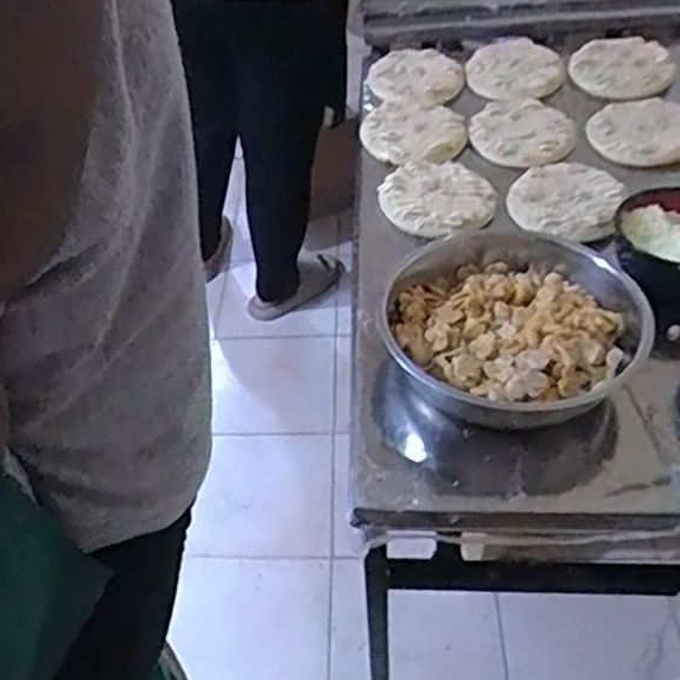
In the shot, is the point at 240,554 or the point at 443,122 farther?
the point at 240,554

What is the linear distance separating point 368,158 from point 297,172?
0.68m

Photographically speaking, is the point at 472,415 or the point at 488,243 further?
the point at 488,243

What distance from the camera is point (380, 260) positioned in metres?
0.93

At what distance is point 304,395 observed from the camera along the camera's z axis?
1.75m

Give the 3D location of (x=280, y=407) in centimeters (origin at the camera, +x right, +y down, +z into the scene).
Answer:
(-13.9, 15.8, 175.0)

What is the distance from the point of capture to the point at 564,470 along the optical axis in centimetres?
77.0

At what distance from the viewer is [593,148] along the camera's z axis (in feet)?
3.69

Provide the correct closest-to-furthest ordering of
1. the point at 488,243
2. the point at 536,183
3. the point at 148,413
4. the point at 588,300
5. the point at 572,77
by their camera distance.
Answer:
the point at 148,413, the point at 588,300, the point at 488,243, the point at 536,183, the point at 572,77

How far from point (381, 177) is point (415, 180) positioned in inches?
2.36

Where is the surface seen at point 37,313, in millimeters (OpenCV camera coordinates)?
(-87, -7, 212)

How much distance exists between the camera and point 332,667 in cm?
127.8

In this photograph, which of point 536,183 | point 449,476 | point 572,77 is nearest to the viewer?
point 449,476

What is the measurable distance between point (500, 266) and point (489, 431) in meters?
0.20

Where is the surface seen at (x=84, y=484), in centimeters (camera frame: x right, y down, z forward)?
(-9.9, 5.6, 28.4)

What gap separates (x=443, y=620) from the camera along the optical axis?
4.380 ft

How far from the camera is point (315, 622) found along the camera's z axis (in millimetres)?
1331

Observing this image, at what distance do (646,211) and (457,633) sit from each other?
795 millimetres

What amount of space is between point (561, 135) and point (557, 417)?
1.748 ft

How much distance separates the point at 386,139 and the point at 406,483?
58.5cm

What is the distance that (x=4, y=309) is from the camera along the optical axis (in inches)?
7.97

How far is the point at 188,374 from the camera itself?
296mm

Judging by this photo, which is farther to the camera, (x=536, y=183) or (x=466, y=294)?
(x=536, y=183)
